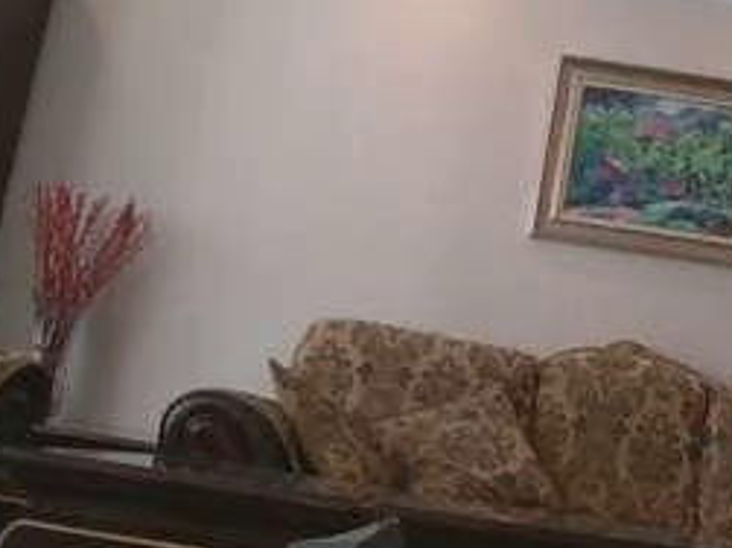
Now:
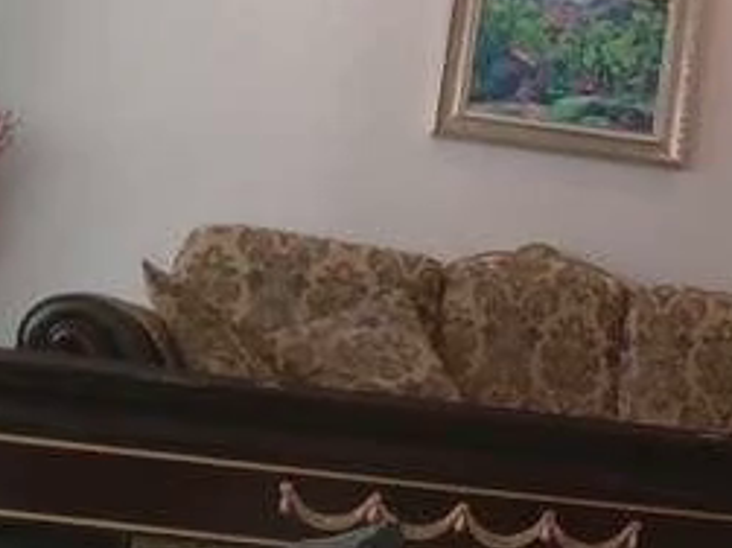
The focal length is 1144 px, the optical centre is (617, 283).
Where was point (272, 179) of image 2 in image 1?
[383, 275]
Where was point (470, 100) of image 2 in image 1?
[566, 204]
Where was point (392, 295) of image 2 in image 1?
[490, 389]
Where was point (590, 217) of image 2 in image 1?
[676, 316]
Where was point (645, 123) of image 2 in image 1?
[730, 228]
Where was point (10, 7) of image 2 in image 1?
[155, 115]
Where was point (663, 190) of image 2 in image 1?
out of view
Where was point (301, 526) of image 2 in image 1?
out of view
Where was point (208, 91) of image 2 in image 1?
[328, 194]
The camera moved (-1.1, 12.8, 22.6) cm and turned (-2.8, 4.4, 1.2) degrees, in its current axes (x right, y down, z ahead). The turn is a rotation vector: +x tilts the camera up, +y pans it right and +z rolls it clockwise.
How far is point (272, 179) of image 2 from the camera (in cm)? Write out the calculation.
Match in image 1: (383, 275)
Lens distortion: small
Corrected for the turn = (383, 275) rotated by (2.8, -4.4, -1.2) degrees = (289, 224)
Parallax in y = 224 - 179 = 45 px
Pixels from centre = 224 - 283 = -59 px
Depth = (focal length × move down - pixels from centre × move ahead) / parallax = (1144 × 12.8 - (-59) × 22.6) / 45 = (14643.2 - (-1333.4)) / 45 = 15976.6 / 45 = 355.0 cm
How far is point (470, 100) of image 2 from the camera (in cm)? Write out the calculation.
Match in image 1: (566, 204)
Lens distortion: small
Corrected for the turn = (566, 204) rotated by (2.8, -4.4, -1.2) degrees = (475, 149)
Parallax in y = 149 - 100 = 49 px
Pixels from centre = 149 - 283 = -134 px
Depth = (focal length × move down - pixels from centre × move ahead) / parallax = (1144 × 12.8 - (-134) × 22.6) / 49 = (14643.2 - (-3028.4)) / 49 = 17671.6 / 49 = 360.6 cm
